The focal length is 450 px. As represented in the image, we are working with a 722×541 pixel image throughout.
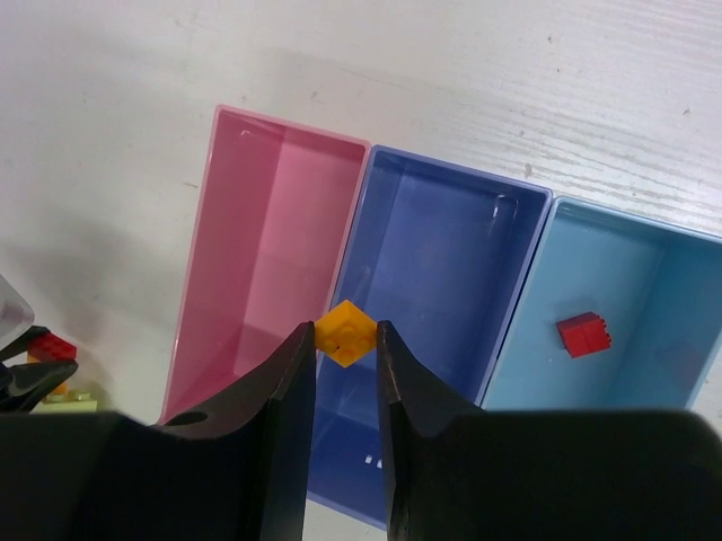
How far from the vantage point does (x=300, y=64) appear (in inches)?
10.13

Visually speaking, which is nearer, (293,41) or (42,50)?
(293,41)

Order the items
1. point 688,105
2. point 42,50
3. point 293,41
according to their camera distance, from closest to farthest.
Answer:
point 688,105 → point 293,41 → point 42,50

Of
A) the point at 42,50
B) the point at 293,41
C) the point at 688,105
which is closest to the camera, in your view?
the point at 688,105

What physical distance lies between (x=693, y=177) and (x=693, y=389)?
112 millimetres

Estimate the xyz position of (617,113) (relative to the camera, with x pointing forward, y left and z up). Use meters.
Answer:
(0.223, -0.128, 0.081)

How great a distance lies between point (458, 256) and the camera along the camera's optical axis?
0.815ft

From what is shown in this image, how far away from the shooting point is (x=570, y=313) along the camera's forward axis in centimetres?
23.8

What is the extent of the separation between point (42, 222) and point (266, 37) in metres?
0.211

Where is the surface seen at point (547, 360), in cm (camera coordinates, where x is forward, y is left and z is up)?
(24.4, -10.1, -4.8)

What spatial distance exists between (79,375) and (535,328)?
0.323 metres

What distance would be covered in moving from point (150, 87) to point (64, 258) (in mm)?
139

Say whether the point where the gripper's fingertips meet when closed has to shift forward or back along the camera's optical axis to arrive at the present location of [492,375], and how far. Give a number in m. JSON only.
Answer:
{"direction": "forward", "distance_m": 0.036}

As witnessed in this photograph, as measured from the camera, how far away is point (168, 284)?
0.300m

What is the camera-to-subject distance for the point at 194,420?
0.070 metres

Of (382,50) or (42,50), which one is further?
(42,50)

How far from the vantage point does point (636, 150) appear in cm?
22.3

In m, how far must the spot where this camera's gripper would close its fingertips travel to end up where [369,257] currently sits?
0.089

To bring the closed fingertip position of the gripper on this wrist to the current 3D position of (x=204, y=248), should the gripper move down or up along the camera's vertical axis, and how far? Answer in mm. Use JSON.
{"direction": "up", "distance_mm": 32}

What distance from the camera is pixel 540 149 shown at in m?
0.234

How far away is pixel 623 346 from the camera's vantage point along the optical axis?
23.4cm

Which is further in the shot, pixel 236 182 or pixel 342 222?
pixel 342 222

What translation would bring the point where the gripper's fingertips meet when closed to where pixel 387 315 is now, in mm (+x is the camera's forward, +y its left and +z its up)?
(115, -20, -5)

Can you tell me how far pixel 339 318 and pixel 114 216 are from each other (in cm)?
23.4

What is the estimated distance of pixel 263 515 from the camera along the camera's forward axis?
70 millimetres

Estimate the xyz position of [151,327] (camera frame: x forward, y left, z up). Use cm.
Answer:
(30.9, 14.7, -3.7)

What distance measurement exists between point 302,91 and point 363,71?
1.48 inches
